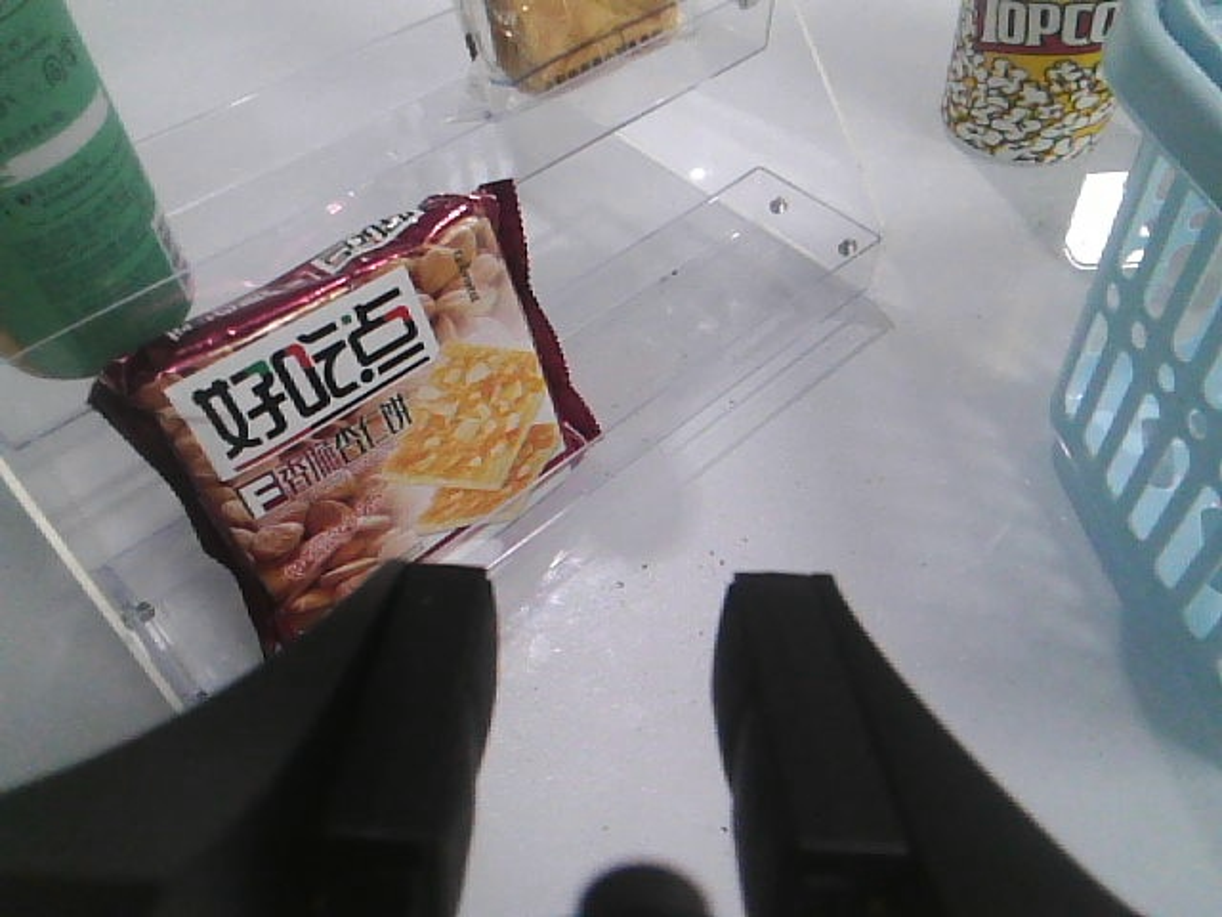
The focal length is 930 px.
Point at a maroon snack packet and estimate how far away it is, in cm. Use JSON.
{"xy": [375, 405], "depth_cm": 30.8}
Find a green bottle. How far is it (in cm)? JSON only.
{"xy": [90, 266], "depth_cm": 27.6}
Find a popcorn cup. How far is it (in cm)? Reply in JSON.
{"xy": [1028, 96], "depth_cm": 48.9}
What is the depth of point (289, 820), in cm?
7.1
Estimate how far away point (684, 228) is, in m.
0.50
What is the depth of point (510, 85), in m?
0.37
